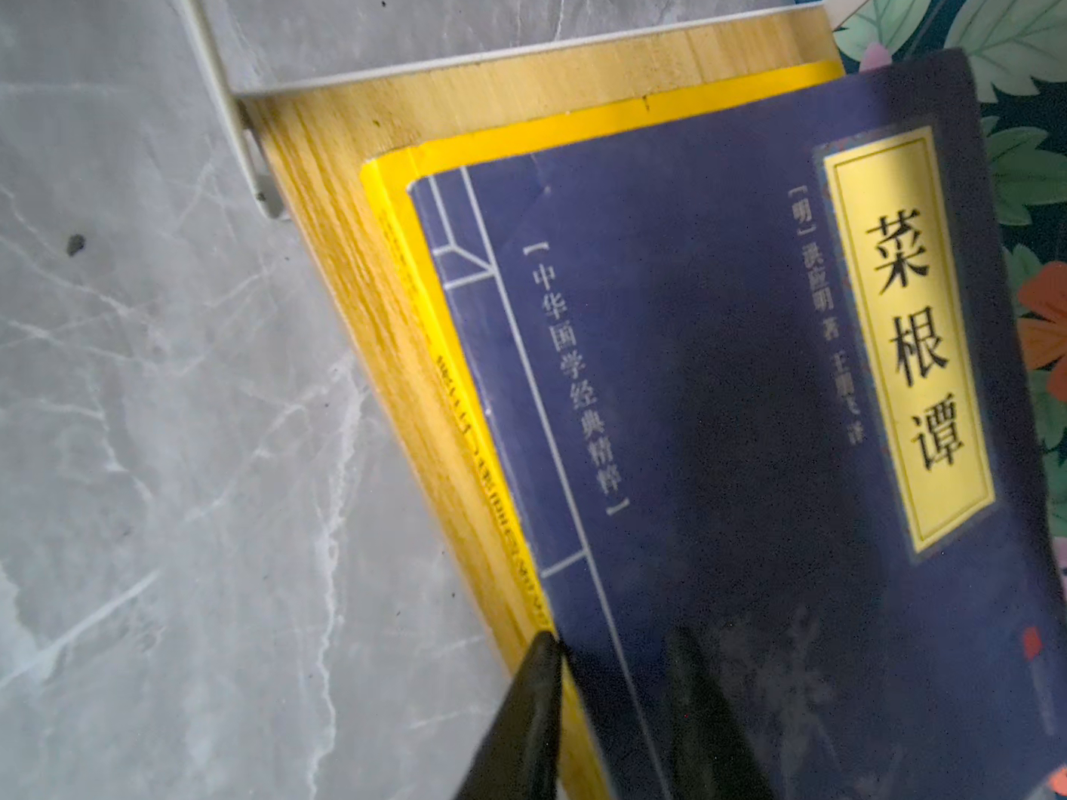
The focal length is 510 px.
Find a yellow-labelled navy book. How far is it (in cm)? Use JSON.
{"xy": [704, 274], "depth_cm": 10.3}
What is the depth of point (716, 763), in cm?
6.4
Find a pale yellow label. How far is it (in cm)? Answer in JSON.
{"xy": [885, 183], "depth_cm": 11.9}
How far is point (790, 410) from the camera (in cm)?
11.0
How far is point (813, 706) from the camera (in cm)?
11.0
